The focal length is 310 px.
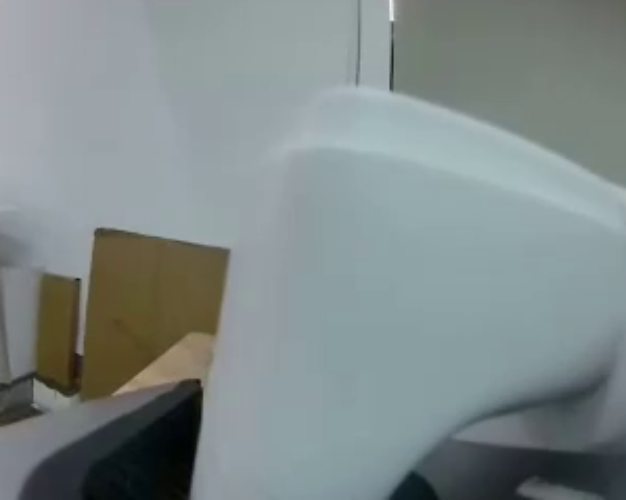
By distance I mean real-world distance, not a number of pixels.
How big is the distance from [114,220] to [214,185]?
42.8 cm

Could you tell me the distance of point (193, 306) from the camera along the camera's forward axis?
993 millimetres

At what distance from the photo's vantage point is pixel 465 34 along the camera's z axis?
3.485ft

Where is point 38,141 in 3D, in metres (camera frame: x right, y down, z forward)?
(-1.191, -0.498, 1.011)

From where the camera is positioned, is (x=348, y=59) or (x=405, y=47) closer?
(x=348, y=59)

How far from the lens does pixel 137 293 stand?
0.992 meters

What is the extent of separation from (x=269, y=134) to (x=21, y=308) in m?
1.211

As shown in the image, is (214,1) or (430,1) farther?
(430,1)

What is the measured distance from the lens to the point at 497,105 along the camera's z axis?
1076 mm

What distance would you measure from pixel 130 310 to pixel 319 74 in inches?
40.90

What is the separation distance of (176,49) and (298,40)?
0.448 meters

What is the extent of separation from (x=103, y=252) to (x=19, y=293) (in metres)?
0.447

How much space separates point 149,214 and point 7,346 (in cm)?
84.6

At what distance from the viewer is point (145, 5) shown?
946 millimetres

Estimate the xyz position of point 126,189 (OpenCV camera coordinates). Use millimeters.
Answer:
(-668, -225, 999)

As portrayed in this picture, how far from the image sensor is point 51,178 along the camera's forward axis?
101.8 cm

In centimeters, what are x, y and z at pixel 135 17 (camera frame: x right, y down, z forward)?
(-66.0, -95.8, 95.2)

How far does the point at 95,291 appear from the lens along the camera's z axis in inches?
39.14

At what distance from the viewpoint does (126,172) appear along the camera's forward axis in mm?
995

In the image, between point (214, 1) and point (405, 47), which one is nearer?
point (214, 1)

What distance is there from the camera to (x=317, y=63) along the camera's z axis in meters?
0.938
